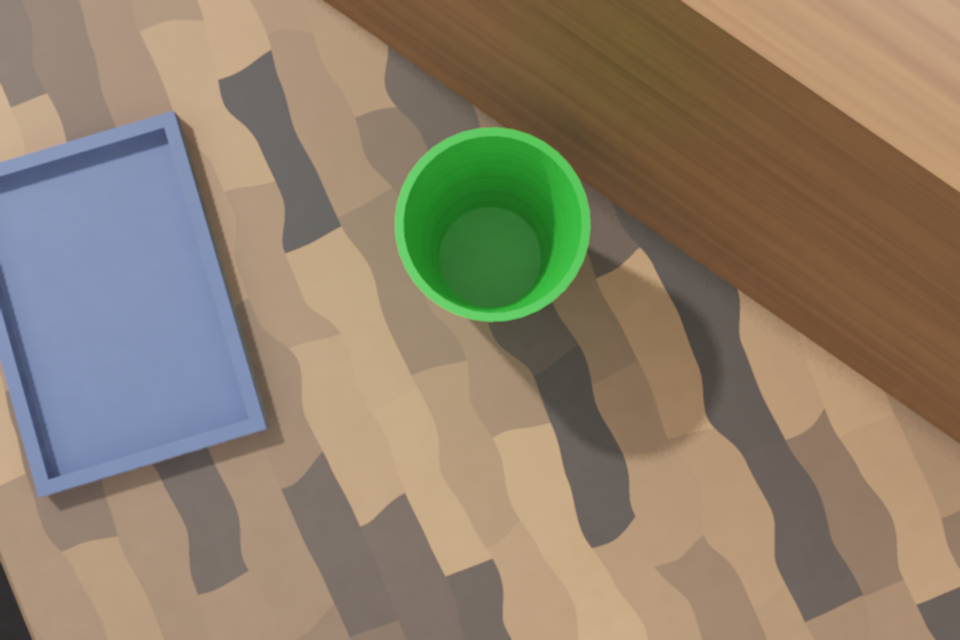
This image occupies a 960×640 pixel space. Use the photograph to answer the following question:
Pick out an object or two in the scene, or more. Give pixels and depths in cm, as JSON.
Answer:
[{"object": "cup", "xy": [492, 224], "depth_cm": 62.9}]

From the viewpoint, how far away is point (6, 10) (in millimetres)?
640

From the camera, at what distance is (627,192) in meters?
0.598

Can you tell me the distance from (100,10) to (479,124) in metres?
0.171

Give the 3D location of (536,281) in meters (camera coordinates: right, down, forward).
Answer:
(0.024, -0.016, 0.620)

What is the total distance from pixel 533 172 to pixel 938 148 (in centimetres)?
22.3

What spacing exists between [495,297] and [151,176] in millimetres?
155

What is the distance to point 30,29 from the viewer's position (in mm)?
640

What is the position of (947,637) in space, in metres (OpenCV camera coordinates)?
(0.195, 0.132, 0.620)

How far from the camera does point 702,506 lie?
0.624 metres

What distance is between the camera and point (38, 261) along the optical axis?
0.629 metres

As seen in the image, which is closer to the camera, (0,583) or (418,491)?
(418,491)

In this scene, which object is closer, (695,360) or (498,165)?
(498,165)

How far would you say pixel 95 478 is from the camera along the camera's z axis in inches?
24.11

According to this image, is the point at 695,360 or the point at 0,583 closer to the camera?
the point at 695,360

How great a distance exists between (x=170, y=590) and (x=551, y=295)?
0.218 m

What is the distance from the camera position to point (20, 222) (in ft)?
2.067

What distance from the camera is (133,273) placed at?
24.75 inches
